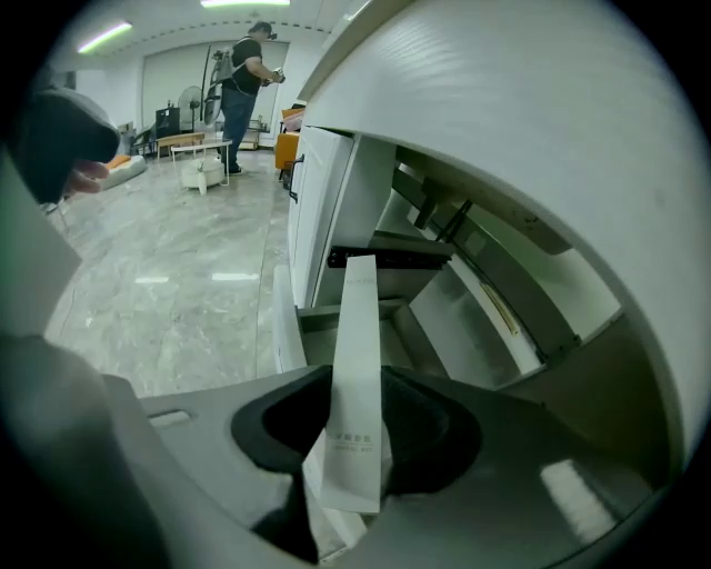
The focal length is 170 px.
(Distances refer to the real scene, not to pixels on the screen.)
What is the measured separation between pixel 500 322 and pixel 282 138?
7.440ft

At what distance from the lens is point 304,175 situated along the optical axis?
0.931ft

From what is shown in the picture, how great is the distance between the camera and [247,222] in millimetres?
1004

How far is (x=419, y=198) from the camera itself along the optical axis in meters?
0.555

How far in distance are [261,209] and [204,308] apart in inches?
36.78

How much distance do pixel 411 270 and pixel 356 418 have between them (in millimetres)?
225

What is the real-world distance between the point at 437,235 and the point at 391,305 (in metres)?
0.330

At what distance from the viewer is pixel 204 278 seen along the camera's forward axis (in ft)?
2.086

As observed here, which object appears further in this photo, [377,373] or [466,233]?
[466,233]

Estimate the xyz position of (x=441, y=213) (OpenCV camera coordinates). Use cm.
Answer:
(26.6, -21.9, 47.3)

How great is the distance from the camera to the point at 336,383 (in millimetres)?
98

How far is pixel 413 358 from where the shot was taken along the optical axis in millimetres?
298

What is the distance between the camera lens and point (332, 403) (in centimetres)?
9.4

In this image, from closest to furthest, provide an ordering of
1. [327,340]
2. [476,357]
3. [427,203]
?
[327,340] → [427,203] → [476,357]

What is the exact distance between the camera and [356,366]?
0.329 feet

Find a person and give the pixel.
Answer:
(246, 67)

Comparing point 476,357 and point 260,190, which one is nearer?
point 476,357

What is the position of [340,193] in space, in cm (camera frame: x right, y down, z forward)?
(-1.5, -8.2, 14.2)

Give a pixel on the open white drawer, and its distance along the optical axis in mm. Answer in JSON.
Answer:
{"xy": [333, 317], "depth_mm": 256}
